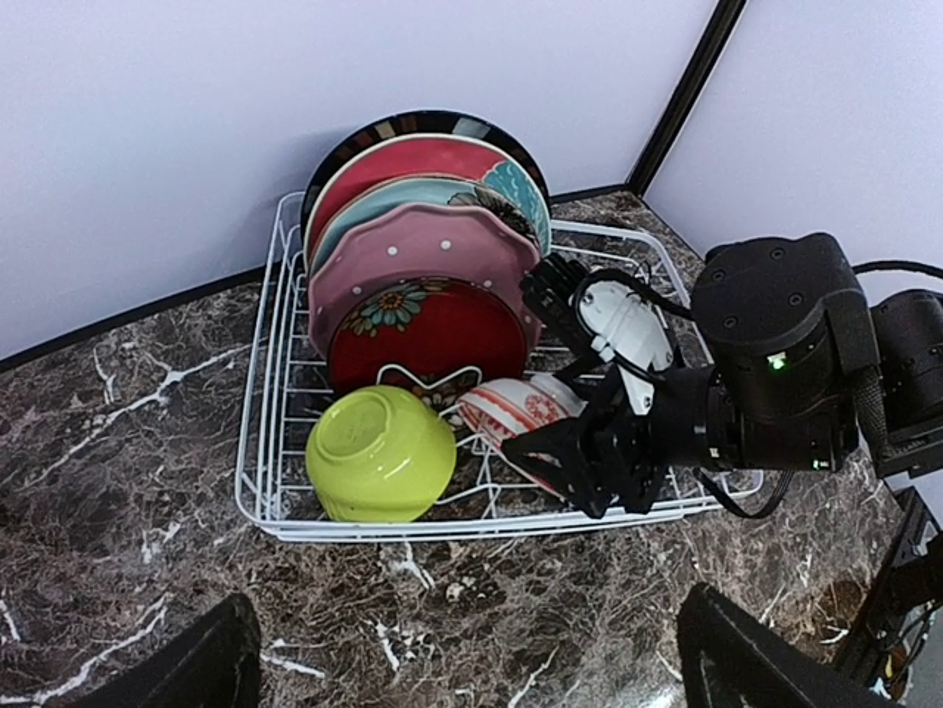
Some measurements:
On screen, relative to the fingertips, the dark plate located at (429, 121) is higher.
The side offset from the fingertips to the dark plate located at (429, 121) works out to 2.7 centimeters left.
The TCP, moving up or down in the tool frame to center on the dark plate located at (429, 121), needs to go 10.5 centimeters up.
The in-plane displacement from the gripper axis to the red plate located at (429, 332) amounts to 2.7 centimeters left and 5.4 centimeters down.
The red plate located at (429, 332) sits 38.8 centimeters from the camera.
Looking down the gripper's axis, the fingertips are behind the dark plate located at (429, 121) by 34.2 centimeters.
